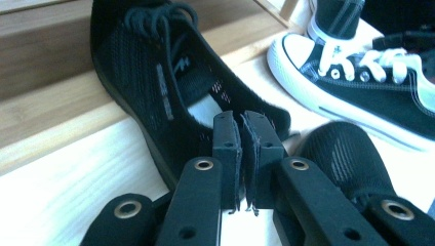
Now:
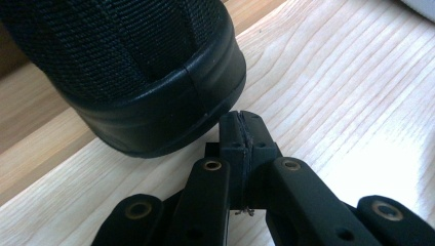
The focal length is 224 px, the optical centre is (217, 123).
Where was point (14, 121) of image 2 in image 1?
[66, 107]
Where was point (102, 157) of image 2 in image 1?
[117, 134]
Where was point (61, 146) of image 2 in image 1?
[97, 124]
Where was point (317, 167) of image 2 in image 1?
hidden
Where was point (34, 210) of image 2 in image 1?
[75, 156]
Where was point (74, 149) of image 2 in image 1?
[102, 127]
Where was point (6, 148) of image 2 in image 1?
[62, 121]
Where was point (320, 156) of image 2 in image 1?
hidden
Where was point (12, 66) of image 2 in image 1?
[65, 76]
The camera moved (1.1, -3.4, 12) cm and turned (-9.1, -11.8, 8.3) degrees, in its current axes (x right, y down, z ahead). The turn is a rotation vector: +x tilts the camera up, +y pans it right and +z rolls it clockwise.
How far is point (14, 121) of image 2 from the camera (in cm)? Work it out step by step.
Same point in image 1: (66, 107)
Lens distortion: small
With the camera's turn undone = (66, 107) rotated by (9.1, 11.8, -8.3) degrees = (121, 91)
Parallax in x = 121 - 14 = 107 px
Pixels from centre = 121 - 217 = -96 px
Depth = (focal length * move right - pixels from centre * move ahead) / parallax = (224 * 1.1 - (-96) * 12) / 107 = (246.4 - (-1152)) / 107 = 1398.4 / 107 = 13.1 cm
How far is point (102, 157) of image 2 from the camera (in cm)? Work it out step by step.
Same point in image 1: (117, 134)
Lens distortion: small
With the camera's turn undone = (117, 134) rotated by (9.1, 11.8, -8.3) degrees = (168, 109)
Parallax in x = 168 - 102 = 66 px
Pixels from centre = 168 - 217 = -49 px
Depth = (focal length * move right - pixels from centre * move ahead) / parallax = (224 * 1.1 - (-49) * 12) / 66 = (246.4 - (-588)) / 66 = 834.4 / 66 = 12.6 cm
